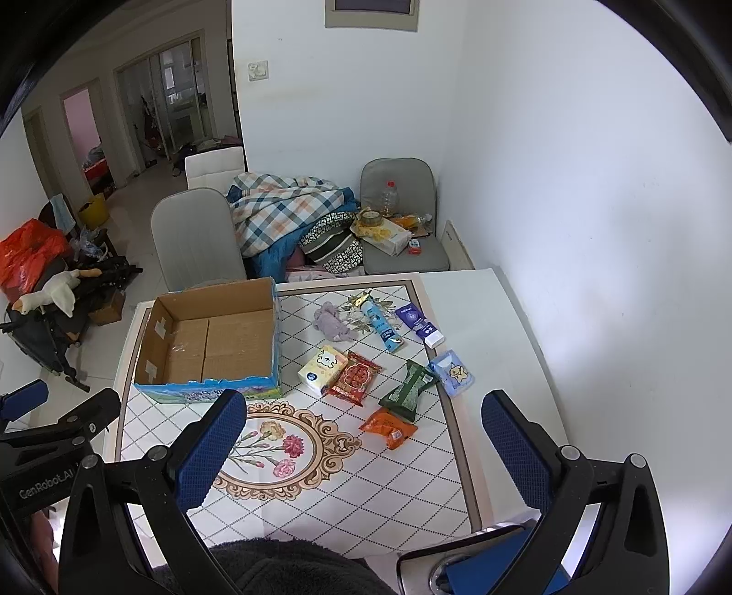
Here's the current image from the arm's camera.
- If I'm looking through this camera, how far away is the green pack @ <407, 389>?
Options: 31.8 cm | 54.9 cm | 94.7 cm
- 54.9 cm
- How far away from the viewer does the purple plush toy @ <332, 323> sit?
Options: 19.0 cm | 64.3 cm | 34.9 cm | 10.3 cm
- 64.3 cm
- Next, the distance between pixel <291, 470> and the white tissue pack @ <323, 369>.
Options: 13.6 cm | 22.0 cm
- 22.0 cm
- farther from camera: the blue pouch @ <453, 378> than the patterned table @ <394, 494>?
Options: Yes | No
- Yes
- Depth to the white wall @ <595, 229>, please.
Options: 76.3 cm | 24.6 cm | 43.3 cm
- 43.3 cm
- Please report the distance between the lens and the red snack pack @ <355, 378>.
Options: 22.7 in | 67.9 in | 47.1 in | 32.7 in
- 22.7 in
